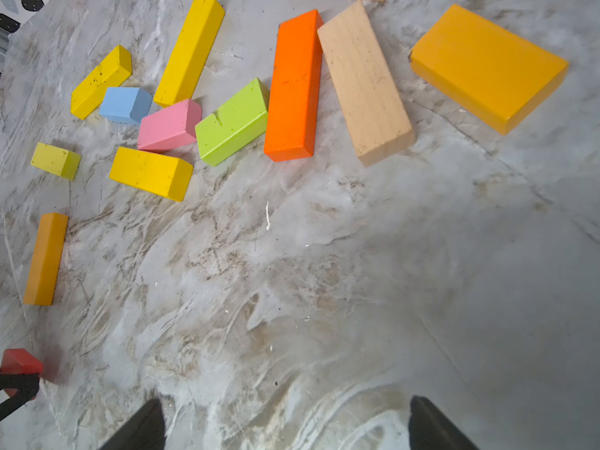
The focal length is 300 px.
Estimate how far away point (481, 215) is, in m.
0.137
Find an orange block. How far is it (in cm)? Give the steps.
Pixel: (292, 109)
Endpoints: (287, 160), (301, 14)
Apparent size = √((301 − 287)² + (160 − 14)²) = 147 px
Real size ≈ 9.1 cm
Distance = focal length × real size / apparent size = 300 × 9.1 / 147 = 18.6 cm
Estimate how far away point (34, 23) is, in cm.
52.0
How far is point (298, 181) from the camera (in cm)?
19.0
